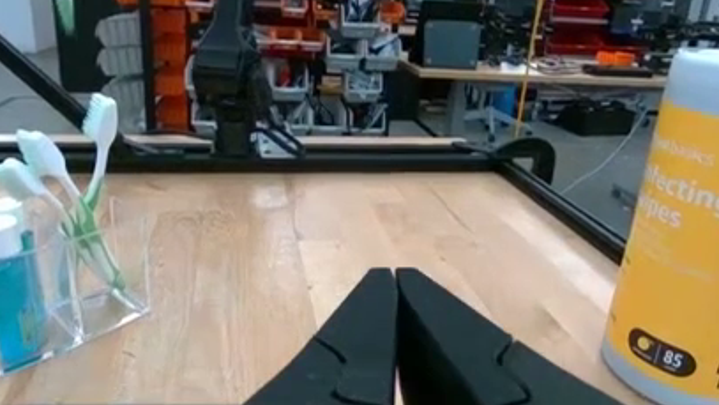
How much distance separates the camera from point (140, 267)?

18.9 inches

Depth-wise, which is further back, point (218, 294) or point (643, 351)?

point (218, 294)

I'd like the distance from the camera to point (605, 191).

137.5 inches

From point (140, 267), how far is point (135, 80)?

101.7 inches

Report the depth value at point (135, 80).

110.0 inches

Can you tell how far point (435, 227) is from the camera?

24.2 inches

